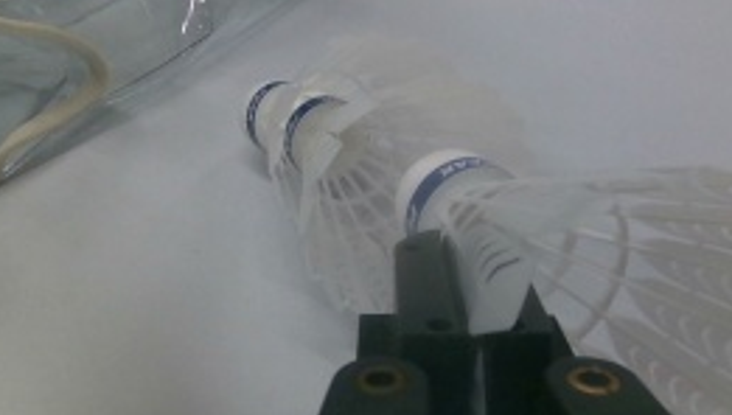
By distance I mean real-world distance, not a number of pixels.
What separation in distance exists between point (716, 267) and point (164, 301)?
0.491ft

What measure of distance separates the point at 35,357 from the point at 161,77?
0.143 m

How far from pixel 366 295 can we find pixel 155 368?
6.3cm

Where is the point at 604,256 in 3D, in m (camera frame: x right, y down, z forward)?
(0.048, 0.010, 0.119)

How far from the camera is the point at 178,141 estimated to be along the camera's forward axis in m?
0.246

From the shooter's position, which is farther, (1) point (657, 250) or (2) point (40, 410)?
(2) point (40, 410)

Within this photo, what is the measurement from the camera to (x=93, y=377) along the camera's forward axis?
173 mm

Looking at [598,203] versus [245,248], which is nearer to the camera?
[598,203]

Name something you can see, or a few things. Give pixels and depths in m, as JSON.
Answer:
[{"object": "bag", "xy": [122, 4], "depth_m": 0.350}]

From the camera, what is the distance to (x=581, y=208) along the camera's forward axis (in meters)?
0.116

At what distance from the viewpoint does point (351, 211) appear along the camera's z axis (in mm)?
170

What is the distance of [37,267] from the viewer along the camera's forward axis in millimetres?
213

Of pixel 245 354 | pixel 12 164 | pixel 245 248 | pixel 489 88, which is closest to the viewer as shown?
pixel 245 354

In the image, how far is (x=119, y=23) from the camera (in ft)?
1.095

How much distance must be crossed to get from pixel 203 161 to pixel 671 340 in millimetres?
174

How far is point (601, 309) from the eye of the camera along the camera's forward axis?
120 millimetres

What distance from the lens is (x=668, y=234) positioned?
117 millimetres

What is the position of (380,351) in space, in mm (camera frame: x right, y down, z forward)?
(2, 20, 83)
